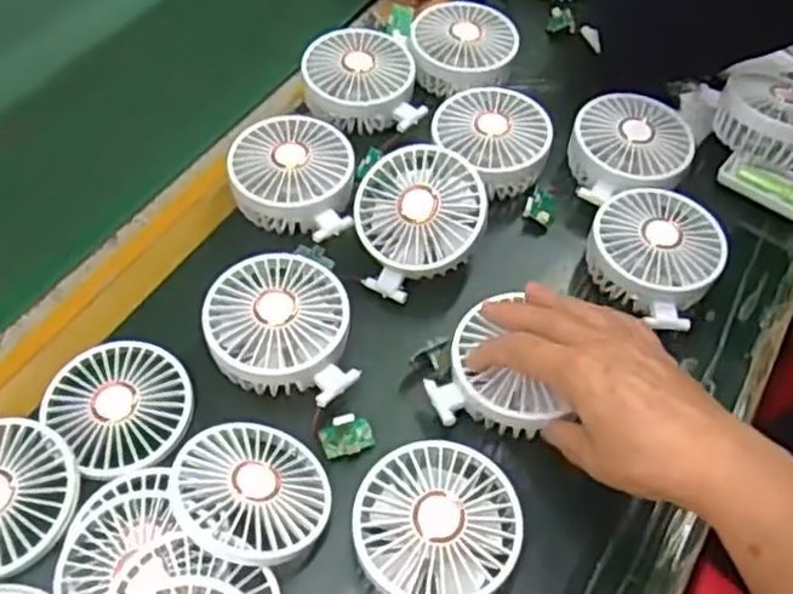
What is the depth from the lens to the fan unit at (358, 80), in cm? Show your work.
Edges: (300, 74), (416, 74)
Actual span across the line of sight ≈ 9.2 cm
Span in pixels = 416 - 300 = 116 px
Focal length ≈ 770 px
Distance from the camera = focal length · actual span / span in pixels = 770 · 9.2 / 116 = 61.1 cm
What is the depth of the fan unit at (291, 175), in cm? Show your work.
Edges: (226, 171), (355, 171)
Actual span across the line of sight ≈ 9.3 cm
Span in pixels = 355 - 226 = 129 px
Distance from the camera = focal length · actual span / span in pixels = 770 · 9.3 / 129 = 55.5 cm
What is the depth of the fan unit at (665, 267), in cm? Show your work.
Edges: (594, 215), (712, 285)
Actual span across the line of sight ≈ 9.5 cm
Span in pixels = √((712 - 594)² + (285 - 215)²) = 137 px
Distance from the camera = focal length · actual span / span in pixels = 770 · 9.5 / 137 = 53.4 cm
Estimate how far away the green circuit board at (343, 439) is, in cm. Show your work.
Edges: (319, 442), (371, 427)
Actual span across the line of sight ≈ 3.3 cm
Span in pixels = √((371 - 319)² + (442 - 427)²) = 54 px
Distance from the camera = focal length · actual span / span in pixels = 770 · 3.3 / 54 = 47.1 cm
